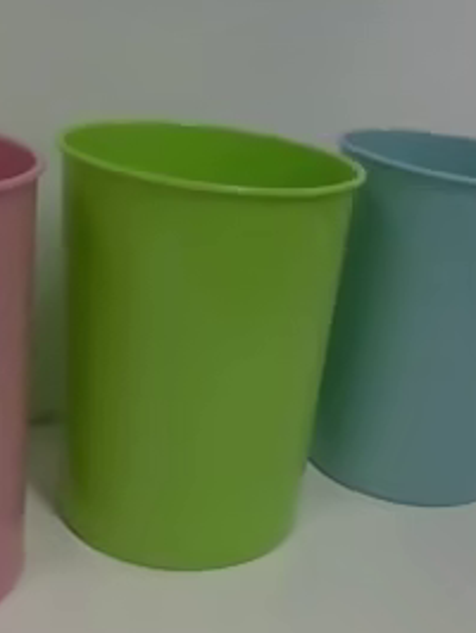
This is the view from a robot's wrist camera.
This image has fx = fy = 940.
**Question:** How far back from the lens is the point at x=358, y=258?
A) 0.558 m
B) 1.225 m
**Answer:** A

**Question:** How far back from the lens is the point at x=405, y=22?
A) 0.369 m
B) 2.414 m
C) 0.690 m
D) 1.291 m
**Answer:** C

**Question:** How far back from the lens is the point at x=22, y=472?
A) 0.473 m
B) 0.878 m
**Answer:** A

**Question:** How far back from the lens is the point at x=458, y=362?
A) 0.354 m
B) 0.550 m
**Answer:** B

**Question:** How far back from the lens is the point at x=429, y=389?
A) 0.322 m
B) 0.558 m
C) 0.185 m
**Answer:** B

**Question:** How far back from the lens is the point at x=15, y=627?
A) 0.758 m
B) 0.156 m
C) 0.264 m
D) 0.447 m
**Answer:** D

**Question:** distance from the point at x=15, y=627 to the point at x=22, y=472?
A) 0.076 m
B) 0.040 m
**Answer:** A

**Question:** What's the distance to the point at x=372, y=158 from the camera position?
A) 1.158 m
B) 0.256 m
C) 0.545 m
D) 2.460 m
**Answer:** C

